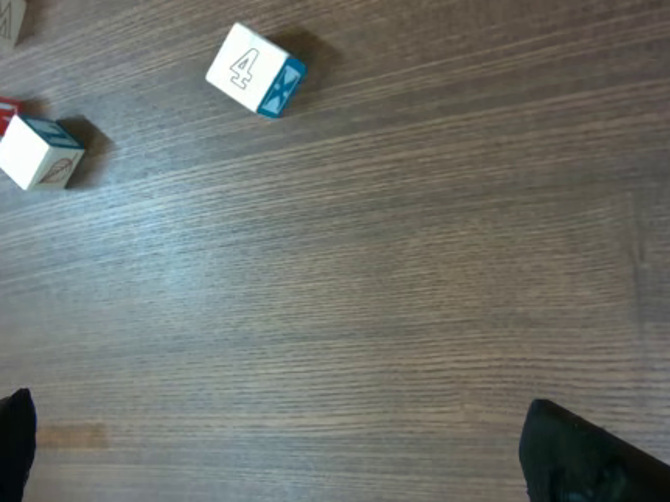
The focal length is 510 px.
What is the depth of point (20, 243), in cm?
31.8
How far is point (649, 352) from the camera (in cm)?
21.4
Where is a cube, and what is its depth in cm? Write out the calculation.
Pixel: (39, 153)
Edges: (19, 186), (55, 123)
Apparent size = sqrt((55 - 19)^2 + (186 - 123)^2) = 73 px
Real size ≈ 4.1 cm
Depth = focal length * real size / apparent size = 510 * 4.1 / 73 = 28.6 cm
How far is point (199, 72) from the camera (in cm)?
26.8
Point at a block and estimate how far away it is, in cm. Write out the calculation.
Pixel: (257, 73)
Edges: (219, 51), (291, 94)
Apparent size = sqrt((291 - 219)^2 + (94 - 51)^2) = 84 px
Real size ≈ 3.9 cm
Depth = focal length * real size / apparent size = 510 * 3.9 / 84 = 23.7 cm
